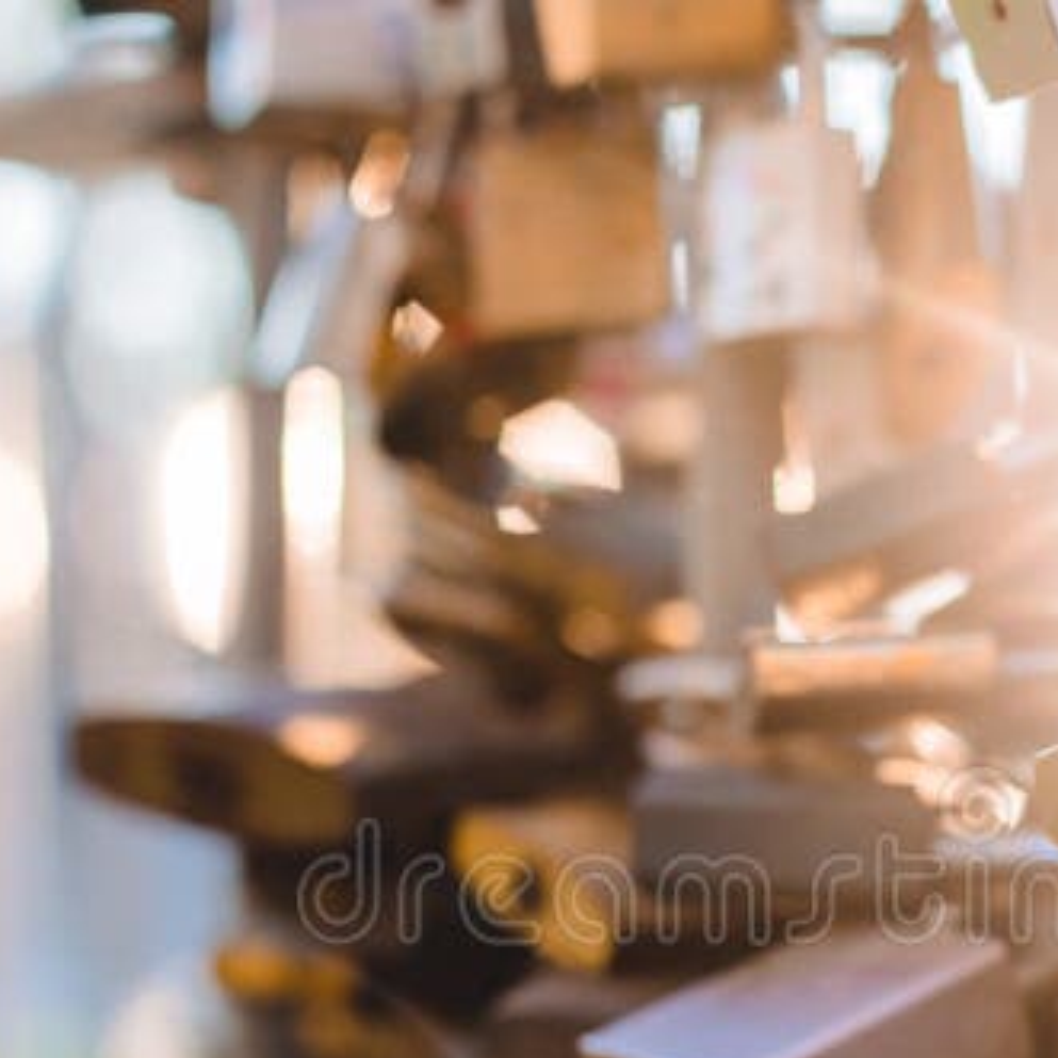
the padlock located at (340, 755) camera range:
37 cm
